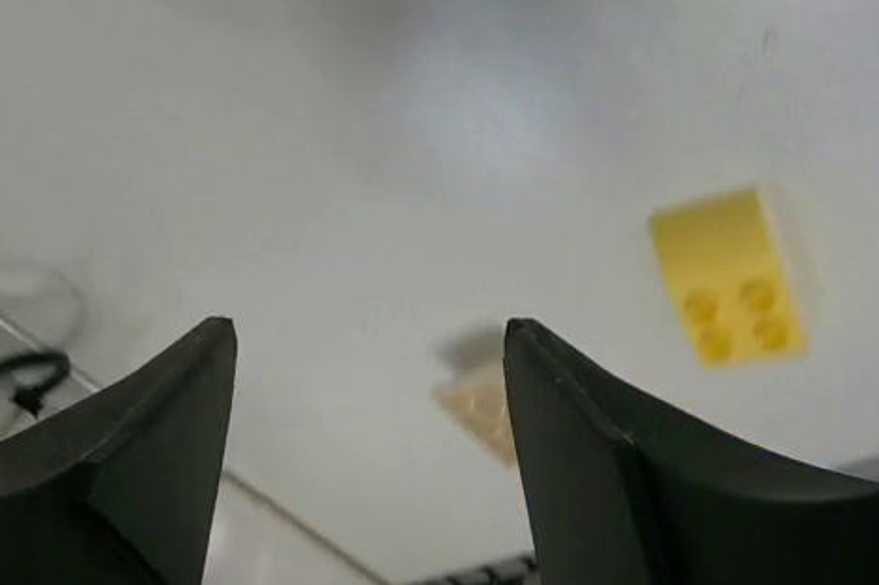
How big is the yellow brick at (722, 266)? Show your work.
Physical size ≈ 5.3 cm
Edge pixels: (703, 201), (751, 360)
Size in pixels = √((751 - 703)² + (360 - 201)²) = 166 px
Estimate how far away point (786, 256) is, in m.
0.225
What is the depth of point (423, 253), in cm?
26.2
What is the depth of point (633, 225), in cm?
23.2
